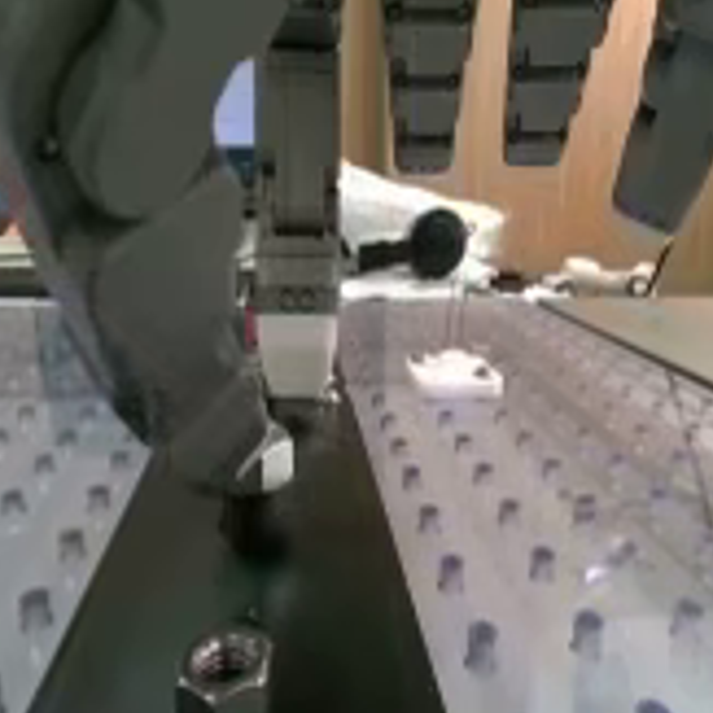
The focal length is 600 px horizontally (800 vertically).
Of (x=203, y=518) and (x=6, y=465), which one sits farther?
(x=6, y=465)

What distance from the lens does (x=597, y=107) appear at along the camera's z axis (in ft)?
8.910

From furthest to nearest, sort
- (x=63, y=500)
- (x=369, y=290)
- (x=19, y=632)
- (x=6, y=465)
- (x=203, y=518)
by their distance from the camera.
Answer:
(x=369, y=290) → (x=6, y=465) → (x=63, y=500) → (x=203, y=518) → (x=19, y=632)

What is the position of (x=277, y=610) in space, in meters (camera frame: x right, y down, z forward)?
(-0.016, 0.039, 0.123)

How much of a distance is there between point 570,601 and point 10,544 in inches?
5.72

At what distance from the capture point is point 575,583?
144 millimetres

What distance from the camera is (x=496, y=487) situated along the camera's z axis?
0.630 feet

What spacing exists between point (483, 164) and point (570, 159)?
1.437ft

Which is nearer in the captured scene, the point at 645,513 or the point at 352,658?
the point at 352,658

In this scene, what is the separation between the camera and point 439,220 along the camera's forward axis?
1.079 meters

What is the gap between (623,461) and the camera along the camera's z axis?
0.208 m

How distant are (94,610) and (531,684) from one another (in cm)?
8.9

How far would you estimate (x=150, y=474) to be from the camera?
0.588 feet

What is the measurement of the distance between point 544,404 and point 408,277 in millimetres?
850

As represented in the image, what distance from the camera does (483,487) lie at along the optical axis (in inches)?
7.57

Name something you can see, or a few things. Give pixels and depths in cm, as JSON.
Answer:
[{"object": "shiny metal hex nut", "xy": [225, 680], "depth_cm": 8.9}]

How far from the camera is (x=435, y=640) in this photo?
0.419 feet

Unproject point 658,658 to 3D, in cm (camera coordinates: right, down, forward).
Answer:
(6.3, 4.7, 12.0)
